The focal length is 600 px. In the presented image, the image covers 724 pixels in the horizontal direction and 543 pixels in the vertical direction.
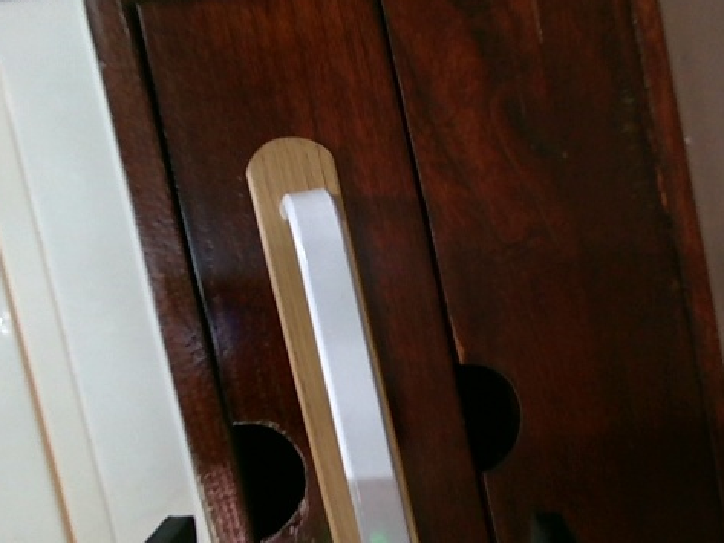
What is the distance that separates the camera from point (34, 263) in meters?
0.191

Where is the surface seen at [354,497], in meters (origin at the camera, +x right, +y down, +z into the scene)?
(-0.002, 0.068, 0.173)

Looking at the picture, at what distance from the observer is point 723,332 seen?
226 mm

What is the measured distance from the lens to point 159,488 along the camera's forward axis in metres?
0.195

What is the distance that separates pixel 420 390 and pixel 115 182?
4.78 inches

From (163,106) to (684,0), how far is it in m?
0.189

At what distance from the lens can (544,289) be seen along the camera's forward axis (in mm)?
216

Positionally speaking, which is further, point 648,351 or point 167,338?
point 648,351

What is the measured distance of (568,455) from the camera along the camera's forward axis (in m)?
0.216

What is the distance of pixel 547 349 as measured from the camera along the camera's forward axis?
0.706 feet

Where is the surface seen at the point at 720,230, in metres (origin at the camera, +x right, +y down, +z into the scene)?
(0.136, -0.016, 0.218)

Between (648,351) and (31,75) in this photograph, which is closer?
(31,75)

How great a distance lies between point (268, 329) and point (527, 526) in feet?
0.393

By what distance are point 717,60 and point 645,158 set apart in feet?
0.131

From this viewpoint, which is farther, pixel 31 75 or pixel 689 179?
pixel 689 179

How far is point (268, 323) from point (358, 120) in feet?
0.249

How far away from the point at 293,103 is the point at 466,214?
70 mm

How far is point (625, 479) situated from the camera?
0.720 ft

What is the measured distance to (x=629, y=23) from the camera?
224 millimetres

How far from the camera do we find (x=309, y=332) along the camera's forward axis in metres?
0.198

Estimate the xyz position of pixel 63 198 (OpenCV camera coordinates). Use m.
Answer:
(-0.093, -0.023, 0.193)
